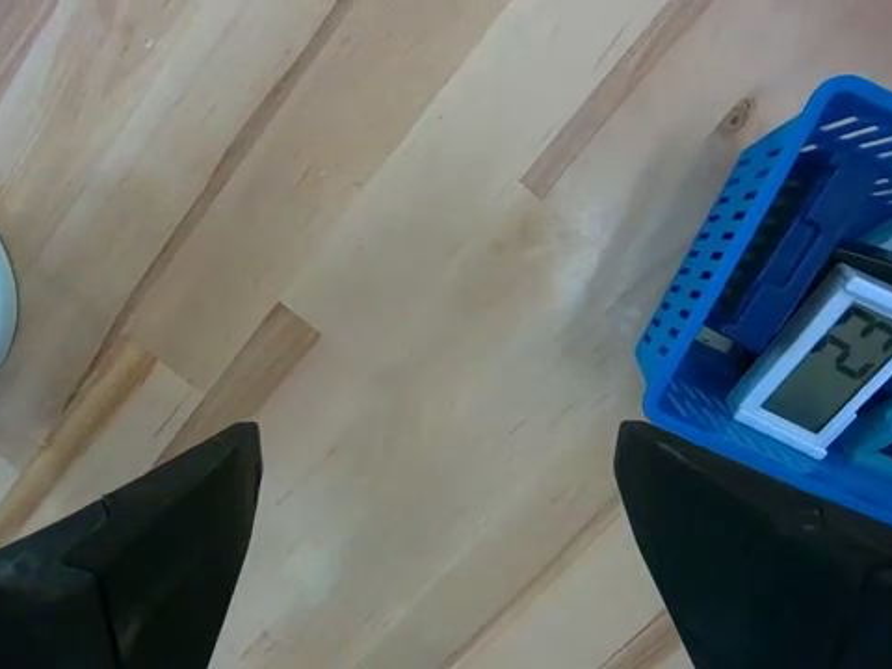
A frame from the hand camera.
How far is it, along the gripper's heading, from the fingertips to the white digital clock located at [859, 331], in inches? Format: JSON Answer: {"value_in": 3.6}
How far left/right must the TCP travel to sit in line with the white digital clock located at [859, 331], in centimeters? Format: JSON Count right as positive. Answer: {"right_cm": 14.6}
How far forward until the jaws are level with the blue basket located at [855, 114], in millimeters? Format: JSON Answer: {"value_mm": 90}
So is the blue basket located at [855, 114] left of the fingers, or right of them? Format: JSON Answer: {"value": "right"}
